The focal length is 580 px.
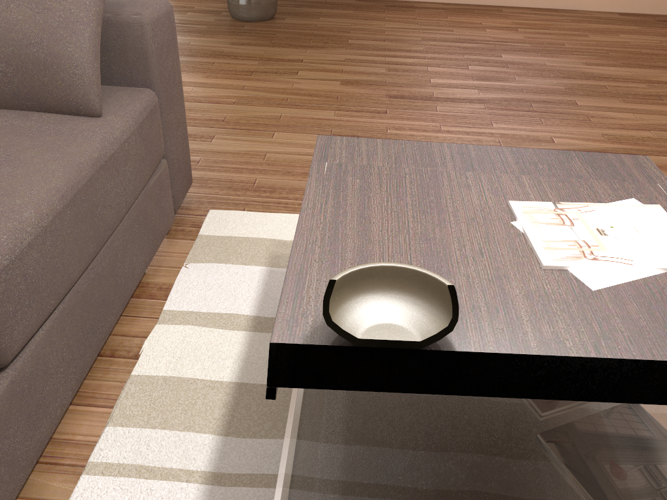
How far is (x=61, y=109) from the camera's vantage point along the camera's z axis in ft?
5.08

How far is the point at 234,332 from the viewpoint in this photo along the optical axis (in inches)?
66.7

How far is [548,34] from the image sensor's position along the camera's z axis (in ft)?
16.0

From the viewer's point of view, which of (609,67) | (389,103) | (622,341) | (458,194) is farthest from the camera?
(609,67)

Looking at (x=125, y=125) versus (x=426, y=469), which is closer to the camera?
(x=426, y=469)

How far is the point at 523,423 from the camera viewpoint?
3.68ft

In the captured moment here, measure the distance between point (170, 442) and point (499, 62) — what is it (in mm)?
3650

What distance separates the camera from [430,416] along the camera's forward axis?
3.70 ft

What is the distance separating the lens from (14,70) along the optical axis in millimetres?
1493

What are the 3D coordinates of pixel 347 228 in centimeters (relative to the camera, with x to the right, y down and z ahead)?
(3, -4, 114)

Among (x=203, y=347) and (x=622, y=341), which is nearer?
(x=622, y=341)

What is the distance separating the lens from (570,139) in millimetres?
3000

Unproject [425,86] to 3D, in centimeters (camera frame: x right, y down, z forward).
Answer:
(58, -102, 362)

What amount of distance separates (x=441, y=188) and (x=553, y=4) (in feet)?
17.6

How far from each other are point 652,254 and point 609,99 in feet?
9.30

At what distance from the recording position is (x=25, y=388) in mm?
1184

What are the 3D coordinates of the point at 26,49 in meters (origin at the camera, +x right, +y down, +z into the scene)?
(-0.79, -0.52, 1.48)

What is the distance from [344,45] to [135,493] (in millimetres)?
3755

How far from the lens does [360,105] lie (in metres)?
3.30

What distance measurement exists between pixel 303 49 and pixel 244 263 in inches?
107

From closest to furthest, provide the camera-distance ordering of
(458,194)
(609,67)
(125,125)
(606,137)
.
(458,194)
(125,125)
(606,137)
(609,67)

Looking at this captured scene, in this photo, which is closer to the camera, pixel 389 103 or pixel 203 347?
pixel 203 347

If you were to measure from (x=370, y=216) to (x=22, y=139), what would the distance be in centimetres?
89
